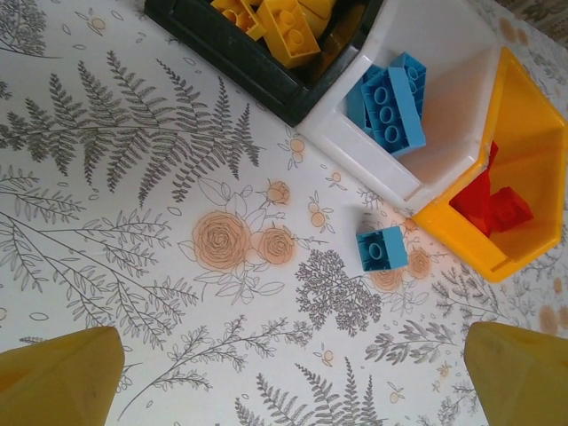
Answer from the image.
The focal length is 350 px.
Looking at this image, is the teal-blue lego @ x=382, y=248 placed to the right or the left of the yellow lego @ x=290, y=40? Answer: Right
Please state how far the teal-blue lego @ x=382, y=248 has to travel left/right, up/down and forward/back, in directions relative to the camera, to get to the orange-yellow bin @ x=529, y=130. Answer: Right 7.2 inches, up 4.5 inches, forward 3.7 inches
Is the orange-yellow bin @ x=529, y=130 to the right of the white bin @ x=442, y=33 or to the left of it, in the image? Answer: Right
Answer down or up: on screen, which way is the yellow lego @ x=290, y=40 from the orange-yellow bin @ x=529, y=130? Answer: Up
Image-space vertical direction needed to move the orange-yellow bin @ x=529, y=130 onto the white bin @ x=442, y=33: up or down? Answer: Up
